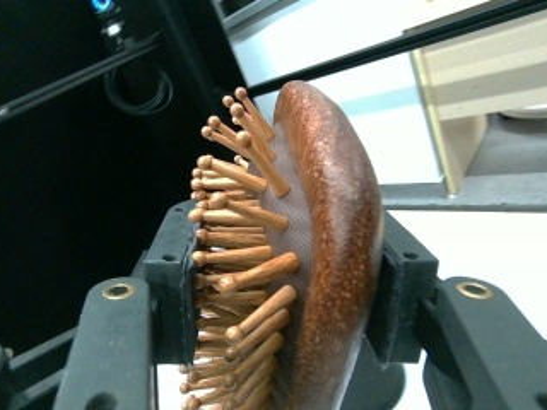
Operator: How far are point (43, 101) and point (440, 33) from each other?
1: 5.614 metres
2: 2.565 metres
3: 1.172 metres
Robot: 3
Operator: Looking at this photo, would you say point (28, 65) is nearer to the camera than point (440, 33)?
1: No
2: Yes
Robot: 1
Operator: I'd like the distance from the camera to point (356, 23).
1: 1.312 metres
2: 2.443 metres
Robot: 1
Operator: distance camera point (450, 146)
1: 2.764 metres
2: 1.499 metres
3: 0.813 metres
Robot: 2
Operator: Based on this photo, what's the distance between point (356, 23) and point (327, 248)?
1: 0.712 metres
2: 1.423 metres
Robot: 2
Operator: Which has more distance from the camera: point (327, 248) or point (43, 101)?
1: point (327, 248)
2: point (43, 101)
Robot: 2
